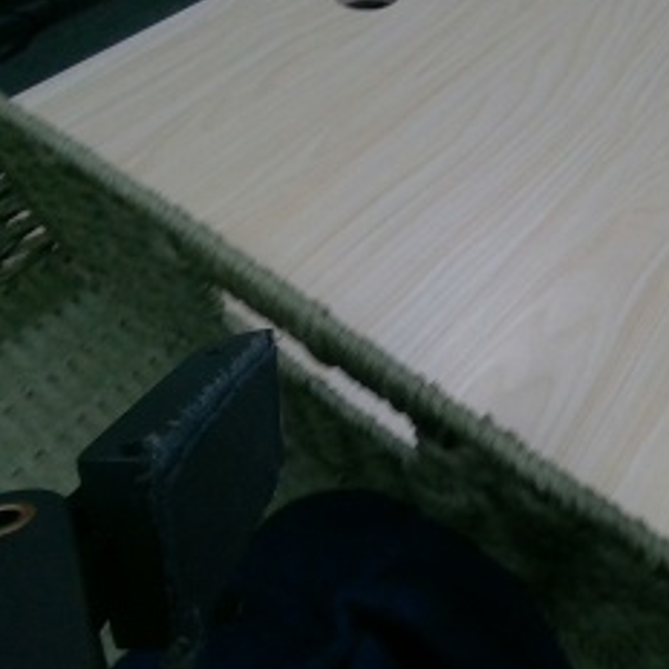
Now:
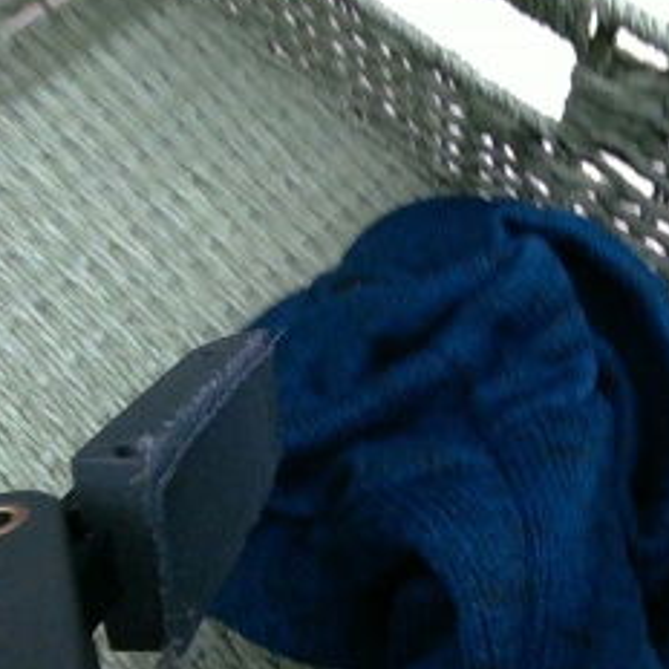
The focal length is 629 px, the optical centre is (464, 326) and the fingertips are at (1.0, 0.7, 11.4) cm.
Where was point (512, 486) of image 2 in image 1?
out of view
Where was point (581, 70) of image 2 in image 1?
[421, 437]
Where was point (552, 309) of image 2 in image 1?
out of view
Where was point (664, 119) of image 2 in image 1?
[497, 487]
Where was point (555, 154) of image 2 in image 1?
[417, 480]
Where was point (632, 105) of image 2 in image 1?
[469, 471]
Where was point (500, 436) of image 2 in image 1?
out of view
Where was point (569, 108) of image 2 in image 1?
[420, 456]
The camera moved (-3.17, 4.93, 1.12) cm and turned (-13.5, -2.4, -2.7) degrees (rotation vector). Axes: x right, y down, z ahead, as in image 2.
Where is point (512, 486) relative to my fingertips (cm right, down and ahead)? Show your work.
In image 1: out of view, so can't triangulate
Estimated depth ≈ 12.5 cm
Right of the camera = (x - centre x) * depth / focal length = (512 - 464) * 12.5 / 629 = 1.0 cm
Down from the camera = (y - centre y) * depth / focal length = (486 - 326) * 12.5 / 629 = 3.2 cm
Offset = (right, down, depth) - fingertips = (1.0, 3.2, 12.5) - (1.0, 0.7, 11.4) = (0.0, 2.5, 1.1) cm
Would the fingertips close on that exact spot? no
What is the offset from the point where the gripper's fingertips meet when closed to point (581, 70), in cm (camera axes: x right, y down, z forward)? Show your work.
In image 1: (421, 437)
Lens distortion: small
Without the rotation = (421, 437) rotated by (13.5, 2.4, 2.7) degrees = (446, 286)
Disparity in y = 286 - 70 = 216 px
Pixels from centre = 286 - 326 = -40 px
Depth = (focal length * move down - pixels from centre * move ahead) / disparity = (629 * 4.93 - (-40) * 1.12) / 216 = (3100.97 - (-44.8)) / 216 = 3145.77 / 216 = 14.6 cm
Right of the camera = (x - centre x) * depth / focal length = (581 - 464) * 14.6 / 629 = 2.7 cm
Down from the camera = (y - centre y) * depth / focal length = (70 - 326) * 14.6 / 629 = -5.9 cm
Offset = (right, down, depth) - fingertips = (2.7, -5.9, 14.6) - (1.0, 0.7, 11.4) = (1.7, -6.6, 3.2) cm
Would the fingertips close on that exact spot? no
